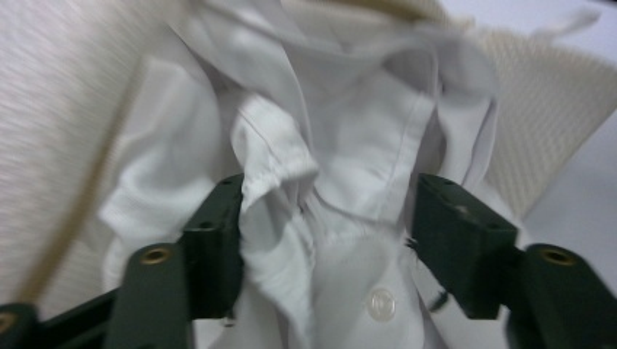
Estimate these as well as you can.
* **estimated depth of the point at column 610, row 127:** 216 mm
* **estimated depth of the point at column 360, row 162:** 115 mm
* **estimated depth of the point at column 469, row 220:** 70 mm
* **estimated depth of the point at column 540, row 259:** 61 mm
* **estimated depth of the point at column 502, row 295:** 66 mm
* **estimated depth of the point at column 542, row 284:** 55 mm
